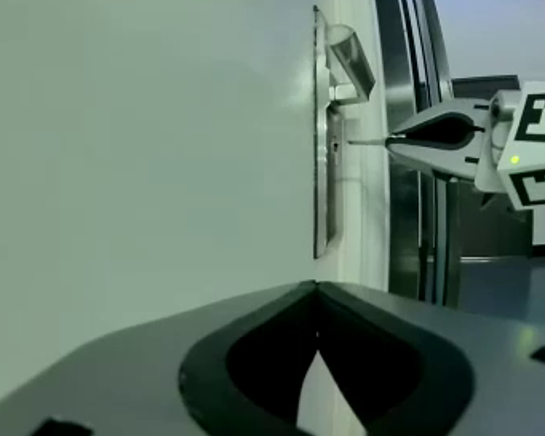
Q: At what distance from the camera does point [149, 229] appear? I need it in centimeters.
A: 11.6cm.
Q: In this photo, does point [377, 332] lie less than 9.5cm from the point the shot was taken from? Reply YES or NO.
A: YES.
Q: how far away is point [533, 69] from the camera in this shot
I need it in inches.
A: 62.0in.
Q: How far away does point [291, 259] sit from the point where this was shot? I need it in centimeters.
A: 23.4cm.
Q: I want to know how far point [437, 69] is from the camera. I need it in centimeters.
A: 48.5cm.
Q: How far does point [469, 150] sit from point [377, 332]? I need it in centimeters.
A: 19.4cm.
